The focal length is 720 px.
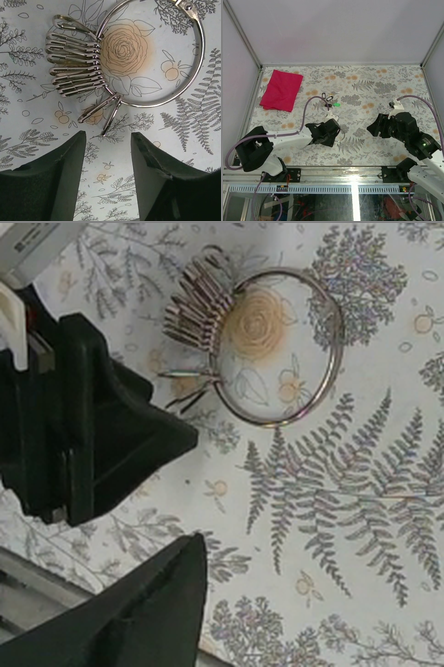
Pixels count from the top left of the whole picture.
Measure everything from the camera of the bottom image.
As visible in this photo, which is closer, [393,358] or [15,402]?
[15,402]

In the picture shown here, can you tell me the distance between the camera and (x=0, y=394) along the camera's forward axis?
0.30 m

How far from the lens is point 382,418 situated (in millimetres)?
338

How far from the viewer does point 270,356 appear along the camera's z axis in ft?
1.25

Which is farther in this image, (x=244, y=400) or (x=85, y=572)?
(x=85, y=572)

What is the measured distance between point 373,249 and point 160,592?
0.27 meters

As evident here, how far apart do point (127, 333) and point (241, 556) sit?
156mm

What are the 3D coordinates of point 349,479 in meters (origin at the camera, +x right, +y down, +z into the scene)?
(0.063, 0.017, 0.348)

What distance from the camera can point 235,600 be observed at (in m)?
0.39

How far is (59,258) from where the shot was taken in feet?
1.61

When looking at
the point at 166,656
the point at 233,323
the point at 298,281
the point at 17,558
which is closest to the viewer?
the point at 166,656

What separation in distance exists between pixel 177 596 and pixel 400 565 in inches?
8.96

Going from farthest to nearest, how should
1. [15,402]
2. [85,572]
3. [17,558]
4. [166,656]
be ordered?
[17,558] → [85,572] → [15,402] → [166,656]

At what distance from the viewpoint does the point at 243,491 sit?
38.9 centimetres

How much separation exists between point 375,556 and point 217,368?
5.44 inches

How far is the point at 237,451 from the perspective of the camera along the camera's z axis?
0.39 metres

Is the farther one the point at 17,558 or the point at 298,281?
the point at 17,558

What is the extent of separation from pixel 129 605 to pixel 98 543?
0.36 meters

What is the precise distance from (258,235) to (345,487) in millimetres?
146

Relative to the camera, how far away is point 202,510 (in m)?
0.41

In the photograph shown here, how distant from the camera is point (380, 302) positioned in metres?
0.34

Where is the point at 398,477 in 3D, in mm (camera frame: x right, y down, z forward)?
(83, 15, 331)

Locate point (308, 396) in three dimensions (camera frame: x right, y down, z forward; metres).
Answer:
(0.045, -0.025, 0.365)
